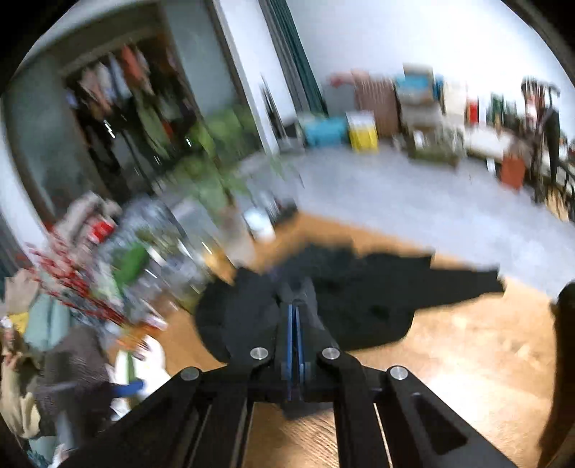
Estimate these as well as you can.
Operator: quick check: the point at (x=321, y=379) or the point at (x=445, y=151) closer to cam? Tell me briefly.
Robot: The point at (x=321, y=379) is nearer.
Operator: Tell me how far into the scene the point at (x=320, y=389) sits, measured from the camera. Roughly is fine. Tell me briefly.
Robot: I'd estimate 3 inches.
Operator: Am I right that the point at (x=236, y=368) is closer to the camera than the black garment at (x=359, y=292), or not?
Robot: yes
